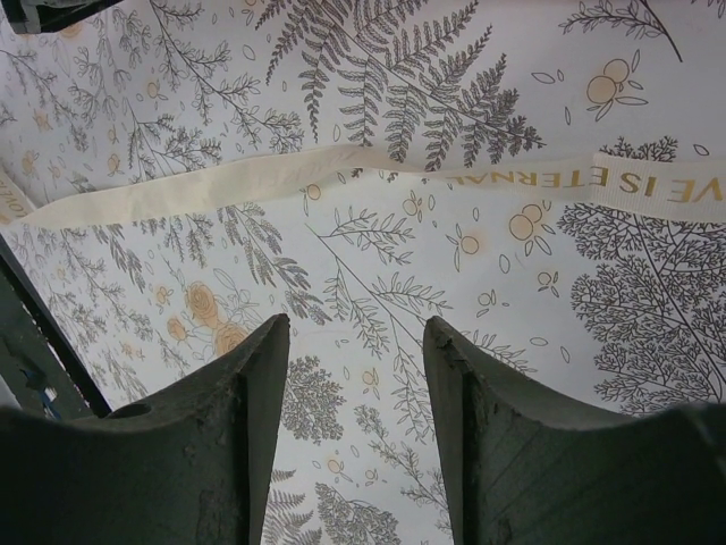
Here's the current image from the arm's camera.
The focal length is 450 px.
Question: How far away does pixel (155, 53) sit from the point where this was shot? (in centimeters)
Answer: 27 cm.

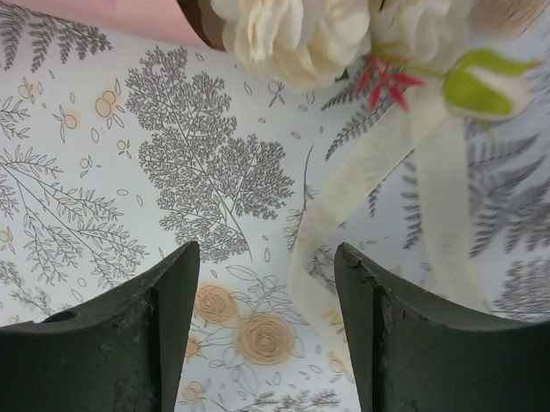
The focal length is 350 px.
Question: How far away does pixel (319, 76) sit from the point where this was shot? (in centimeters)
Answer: 13 cm.

